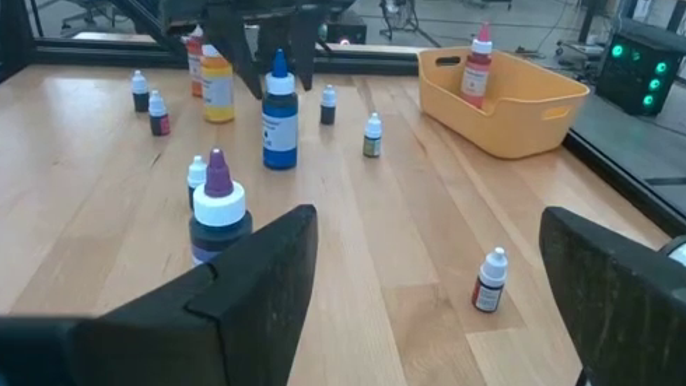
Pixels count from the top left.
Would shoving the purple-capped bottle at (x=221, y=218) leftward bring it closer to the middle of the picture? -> no
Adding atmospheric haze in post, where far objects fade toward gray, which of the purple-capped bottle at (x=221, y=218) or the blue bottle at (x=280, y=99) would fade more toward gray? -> the blue bottle
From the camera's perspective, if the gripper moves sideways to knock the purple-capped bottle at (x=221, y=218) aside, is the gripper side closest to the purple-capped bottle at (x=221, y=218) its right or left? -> left
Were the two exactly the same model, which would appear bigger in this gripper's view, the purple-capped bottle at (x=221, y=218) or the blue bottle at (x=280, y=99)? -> the purple-capped bottle
